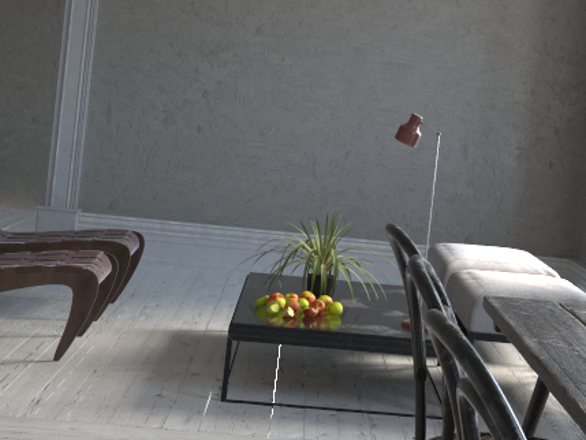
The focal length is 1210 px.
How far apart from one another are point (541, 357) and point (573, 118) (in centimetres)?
563

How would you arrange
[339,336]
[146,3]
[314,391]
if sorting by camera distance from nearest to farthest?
1. [339,336]
2. [314,391]
3. [146,3]

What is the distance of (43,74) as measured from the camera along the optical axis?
32.7 ft

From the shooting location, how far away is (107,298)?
5844 mm

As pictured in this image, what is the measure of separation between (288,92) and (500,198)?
151 cm

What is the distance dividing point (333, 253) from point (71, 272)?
41.1 inches

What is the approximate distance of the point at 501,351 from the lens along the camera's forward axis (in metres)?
5.95

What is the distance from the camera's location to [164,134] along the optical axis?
7639 millimetres

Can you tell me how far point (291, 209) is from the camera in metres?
7.68

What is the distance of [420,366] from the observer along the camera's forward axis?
2625 mm

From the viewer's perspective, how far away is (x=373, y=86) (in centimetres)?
759

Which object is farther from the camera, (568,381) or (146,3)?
(146,3)

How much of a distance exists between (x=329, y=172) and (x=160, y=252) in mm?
1156

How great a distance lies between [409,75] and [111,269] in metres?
2.84

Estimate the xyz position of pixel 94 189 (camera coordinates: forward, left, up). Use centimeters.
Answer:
(768, 121, 20)

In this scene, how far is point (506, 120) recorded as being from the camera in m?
7.60

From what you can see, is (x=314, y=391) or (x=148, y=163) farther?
(x=148, y=163)

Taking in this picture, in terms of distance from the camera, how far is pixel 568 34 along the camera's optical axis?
7.53 meters

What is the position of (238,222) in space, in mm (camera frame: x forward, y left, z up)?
(7688, 336, -8)

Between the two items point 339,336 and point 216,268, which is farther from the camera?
point 216,268

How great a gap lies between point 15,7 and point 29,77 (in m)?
0.57

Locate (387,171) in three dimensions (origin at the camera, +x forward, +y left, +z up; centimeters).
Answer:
(764, -60, 31)

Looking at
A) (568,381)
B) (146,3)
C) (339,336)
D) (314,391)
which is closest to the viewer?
(568,381)
